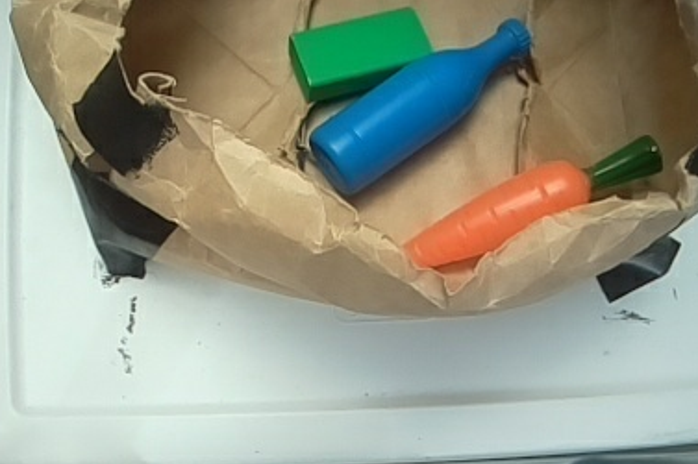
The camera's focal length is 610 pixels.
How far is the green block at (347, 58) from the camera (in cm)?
28.7
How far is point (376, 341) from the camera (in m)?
0.287
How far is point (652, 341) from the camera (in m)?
0.283
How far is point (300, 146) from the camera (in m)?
0.284
